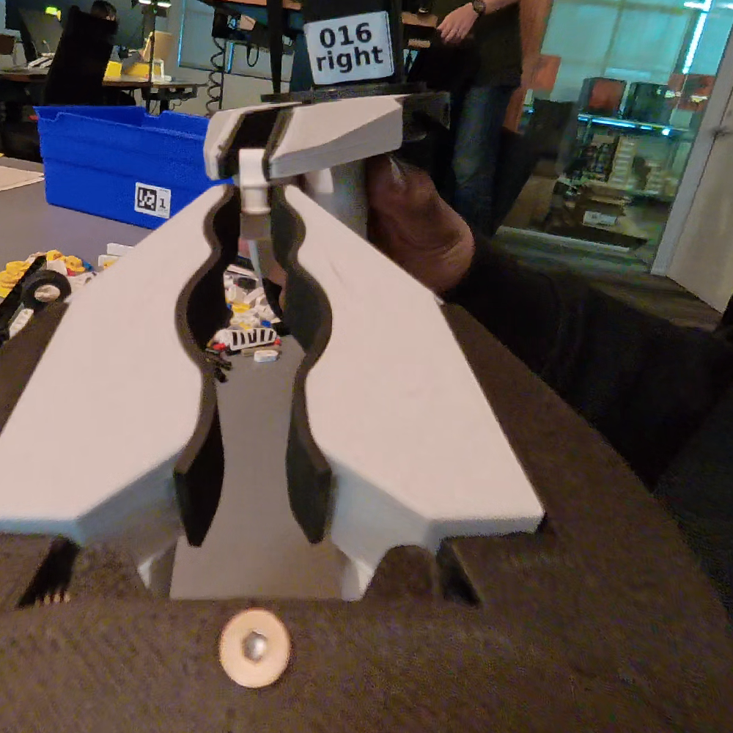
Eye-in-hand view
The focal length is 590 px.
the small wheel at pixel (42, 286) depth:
340 millimeters
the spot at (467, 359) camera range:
90 millimeters
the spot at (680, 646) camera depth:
66 millimeters
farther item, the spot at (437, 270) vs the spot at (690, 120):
the spot at (690, 120)
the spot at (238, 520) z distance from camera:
248 millimeters
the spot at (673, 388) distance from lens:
357 millimeters
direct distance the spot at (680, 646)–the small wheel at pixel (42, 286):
366 millimeters
